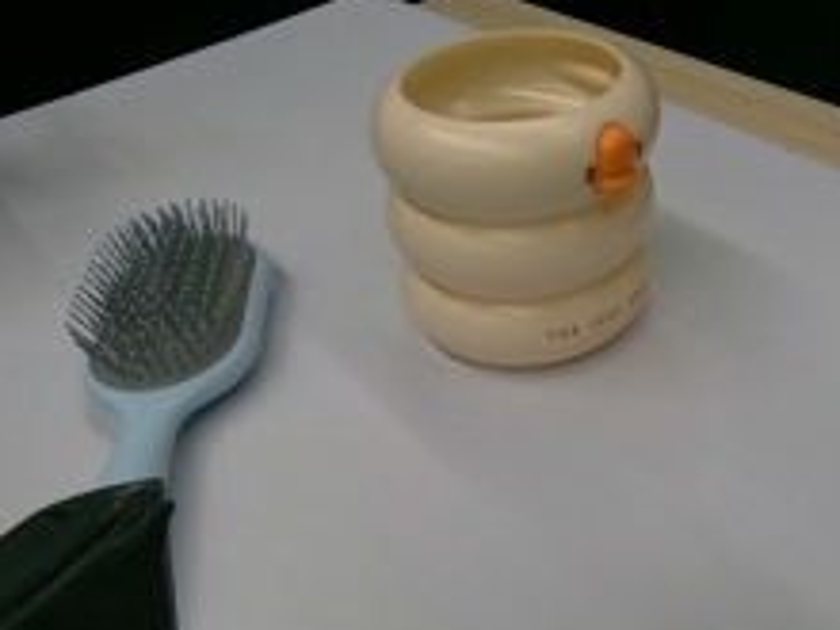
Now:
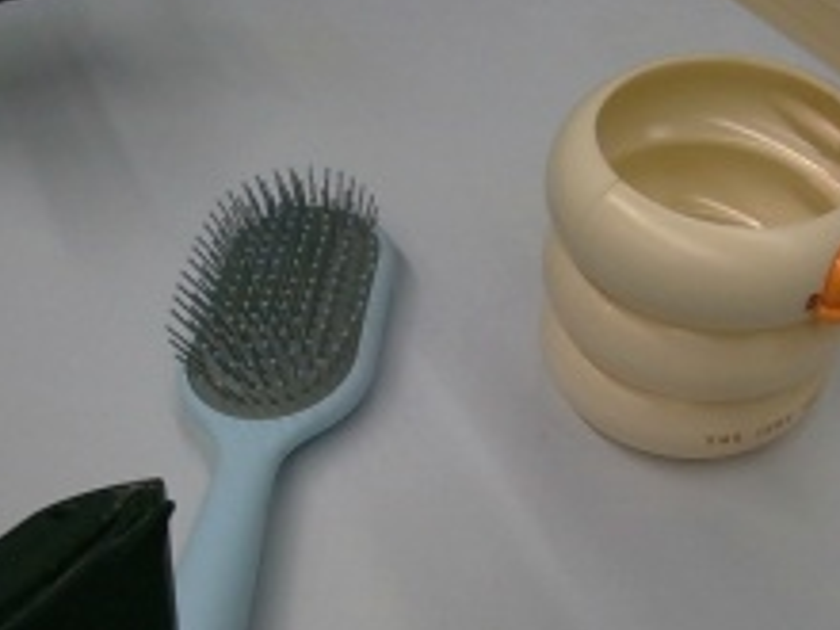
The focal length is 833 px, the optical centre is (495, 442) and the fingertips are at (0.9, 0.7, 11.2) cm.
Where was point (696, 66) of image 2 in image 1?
[481, 46]
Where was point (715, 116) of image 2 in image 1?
[508, 87]
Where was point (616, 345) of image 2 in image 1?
[451, 260]
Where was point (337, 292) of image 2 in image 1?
[217, 284]
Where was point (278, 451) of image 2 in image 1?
[176, 414]
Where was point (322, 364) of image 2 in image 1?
[210, 339]
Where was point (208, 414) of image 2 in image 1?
[110, 394]
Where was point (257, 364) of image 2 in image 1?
[153, 347]
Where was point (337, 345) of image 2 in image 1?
[222, 324]
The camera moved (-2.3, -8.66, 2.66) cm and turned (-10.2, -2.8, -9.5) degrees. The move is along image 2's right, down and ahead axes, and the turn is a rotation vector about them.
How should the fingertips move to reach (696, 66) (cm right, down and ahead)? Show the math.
Same point in image 1: (481, 46)
Lens distortion: small
Corrected for the turn = (481, 46) rotated by (10.2, 2.8, 9.5) degrees = (609, -148)
Shift in y = -148 - 66 = -214 px
Pixels from centre = -148 - 442 = -590 px
Depth = (focal length * move down - pixels from centre * move ahead) / shift = (833 * (-8.66) - (-590) * 2.66) / (-214) = (-7213.78 - (-1569.4)) / (-214) = -5644.38 / (-214) = 26.4 cm
Right of the camera = (x - centre x) * depth / focal length = (696 - 495) * 26.4 / 833 = 6.4 cm
Down from the camera = (y - centre y) * depth / focal length = (66 - 442) * 26.4 / 833 = -11.9 cm
Offset = (right, down, depth) - fingertips = (6.4, -11.9, 26.4) - (0.9, 0.7, 11.2) = (5.5, -12.6, 15.2) cm
Is that point where the fingertips would close? no
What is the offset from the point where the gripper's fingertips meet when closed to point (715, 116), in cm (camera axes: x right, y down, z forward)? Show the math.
Same point in image 1: (508, 87)
Lens distortion: small
Corrected for the turn = (508, 87) rotated by (10.2, 2.8, 9.5) degrees = (630, -94)
Shift in y = -94 - 116 = -210 px
Pixels from centre = -94 - 442 = -536 px
Depth = (focal length * move down - pixels from centre * move ahead) / shift = (833 * (-8.66) - (-536) * 2.66) / (-210) = (-7213.78 - (-1425.76)) / (-210) = -5788.02 / (-210) = 27.6 cm
Right of the camera = (x - centre x) * depth / focal length = (715 - 495) * 27.6 / 833 = 7.3 cm
Down from the camera = (y - centre y) * depth / focal length = (116 - 442) * 27.6 / 833 = -10.8 cm
Offset = (right, down, depth) - fingertips = (7.3, -10.8, 27.6) - (0.9, 0.7, 11.2) = (6.4, -11.5, 16.4) cm
Is that point where the fingertips would close? no
